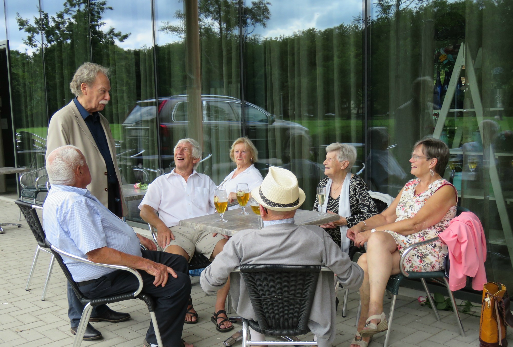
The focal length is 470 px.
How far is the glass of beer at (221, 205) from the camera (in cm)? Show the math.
Edges: (220, 188), (220, 221)
Physical size: about 22.3 cm
Size in pixels = 221 - 188 = 33 px
Depth = focal length * physical size / size in pixels = 470 * 22.3 / 33 = 317.6 cm
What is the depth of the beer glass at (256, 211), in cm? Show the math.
Edges: (251, 197), (262, 227)
Physical size: about 19.9 cm
Size in pixels = sqrt((262 - 251)^2 + (227 - 197)^2) = 32 px
Depth = focal length * physical size / size in pixels = 470 * 19.9 / 32 = 292.3 cm
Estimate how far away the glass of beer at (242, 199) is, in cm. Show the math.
Edges: (242, 183), (242, 215)
Physical size: about 22.4 cm
Size in pixels = 215 - 183 = 32 px
Depth = focal length * physical size / size in pixels = 470 * 22.4 / 32 = 329.0 cm
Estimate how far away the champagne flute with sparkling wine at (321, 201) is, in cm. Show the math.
Edges: (321, 187), (321, 212)
Physical size: about 17.6 cm
Size in pixels = 212 - 187 = 25 px
Depth = focal length * physical size / size in pixels = 470 * 17.6 / 25 = 330.9 cm
